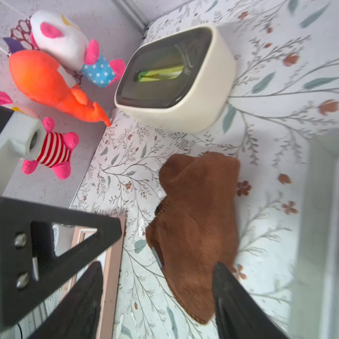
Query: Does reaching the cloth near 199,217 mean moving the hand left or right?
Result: right
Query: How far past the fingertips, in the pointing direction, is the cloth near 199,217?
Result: 87 mm
